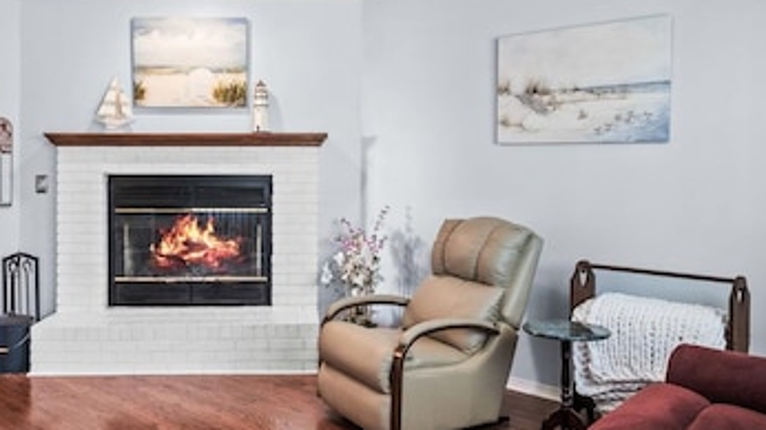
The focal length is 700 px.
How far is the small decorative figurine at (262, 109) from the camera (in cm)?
470.7
